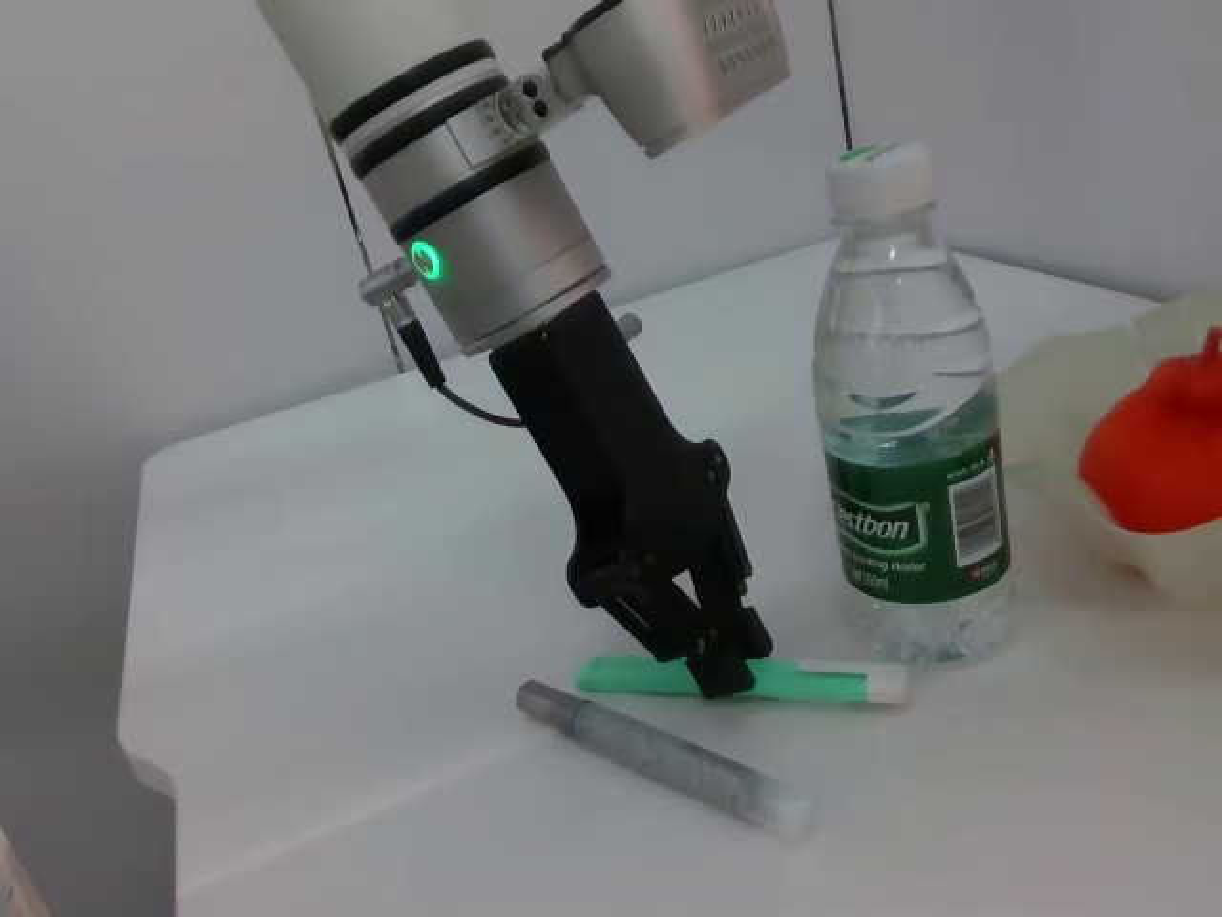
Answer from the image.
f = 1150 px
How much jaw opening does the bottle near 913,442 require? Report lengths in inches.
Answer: about 2.3 inches
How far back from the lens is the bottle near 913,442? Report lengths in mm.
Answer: about 371 millimeters
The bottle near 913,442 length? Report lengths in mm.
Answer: about 175 millimeters
